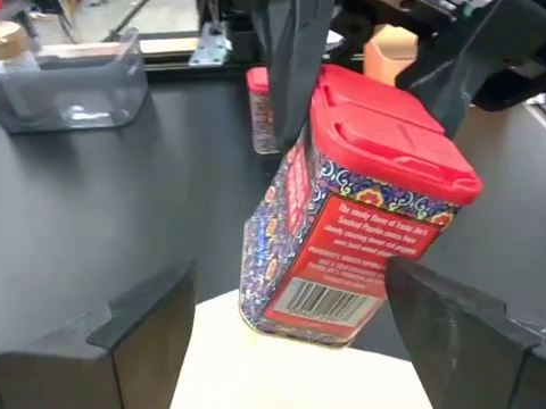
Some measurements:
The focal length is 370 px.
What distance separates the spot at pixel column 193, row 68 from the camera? 545 mm.
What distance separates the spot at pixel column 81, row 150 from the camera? 433 mm.
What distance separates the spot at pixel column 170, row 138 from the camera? 444 mm.
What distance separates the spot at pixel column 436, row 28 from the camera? 165 mm.
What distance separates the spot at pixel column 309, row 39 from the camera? 122 mm.
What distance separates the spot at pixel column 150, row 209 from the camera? 354 mm.
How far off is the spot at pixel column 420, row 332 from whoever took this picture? 88 mm.
